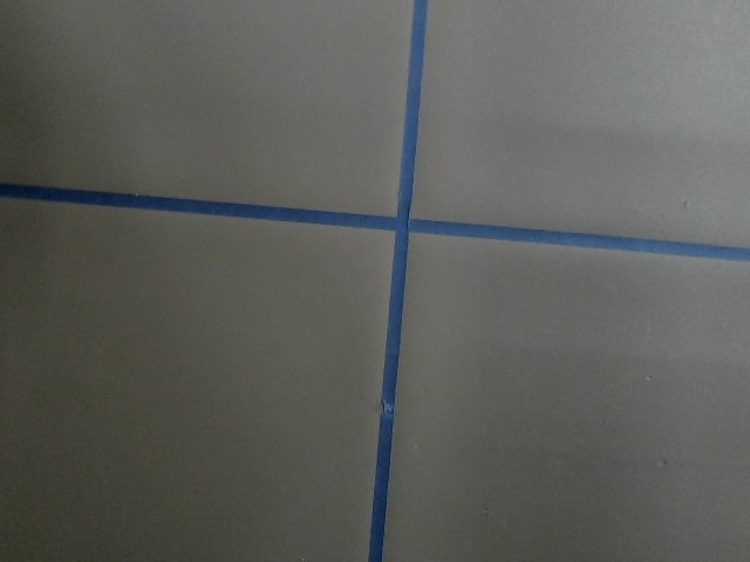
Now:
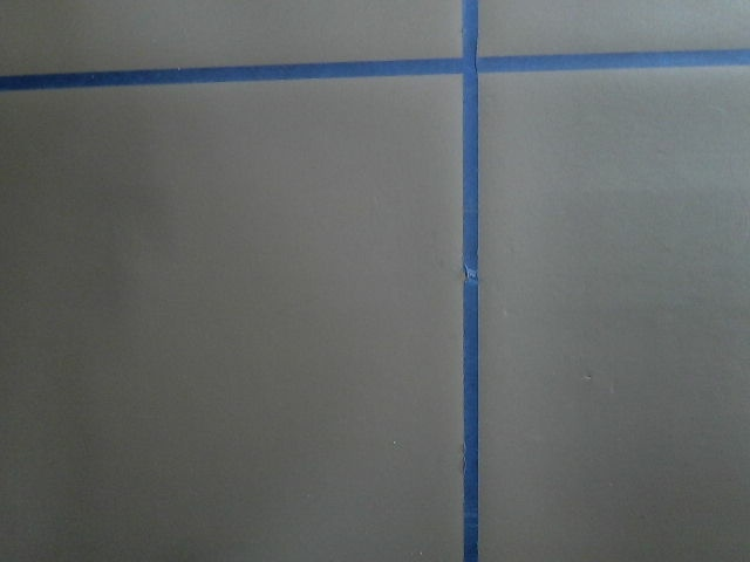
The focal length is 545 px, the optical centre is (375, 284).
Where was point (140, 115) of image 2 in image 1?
[93, 232]
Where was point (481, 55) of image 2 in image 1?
[412, 217]
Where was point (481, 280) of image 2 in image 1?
[396, 414]
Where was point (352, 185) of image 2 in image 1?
[287, 318]
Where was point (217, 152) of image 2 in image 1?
[163, 275]
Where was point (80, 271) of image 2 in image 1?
[14, 372]
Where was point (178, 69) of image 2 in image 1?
[136, 195]
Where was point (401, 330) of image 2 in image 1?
[319, 455]
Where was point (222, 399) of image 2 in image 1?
[140, 508]
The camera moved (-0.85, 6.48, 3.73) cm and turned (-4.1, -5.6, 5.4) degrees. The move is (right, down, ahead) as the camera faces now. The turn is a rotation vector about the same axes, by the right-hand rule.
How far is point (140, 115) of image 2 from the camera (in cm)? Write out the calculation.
In image 1: (93, 232)
Lens distortion: small
With the camera's turn undone = (93, 232) rotated by (4.1, 5.6, -5.4) degrees = (150, 219)
Shift in y = 219 − 115 = 104 px
Pixels from centre = 219 − 284 = -65 px
Depth = (focal length × move down − pixels from centre × move ahead) / shift = (545 × 6.48 − (-65) × 3.73) / 104 = (3531.6 − (-242.45)) / 104 = 3774.05 / 104 = 36.3 cm
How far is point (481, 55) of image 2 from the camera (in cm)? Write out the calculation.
In image 1: (412, 217)
Lens distortion: small
With the camera's turn undone = (412, 217) rotated by (4.1, 5.6, -5.4) degrees = (458, 170)
Shift in y = 170 − 55 = 115 px
Pixels from centre = 170 − 284 = -114 px
Depth = (focal length × move down − pixels from centre × move ahead) / shift = (545 × 6.48 − (-114) × 3.73) / 115 = (3531.6 − (-425.22)) / 115 = 3956.82 / 115 = 34.4 cm
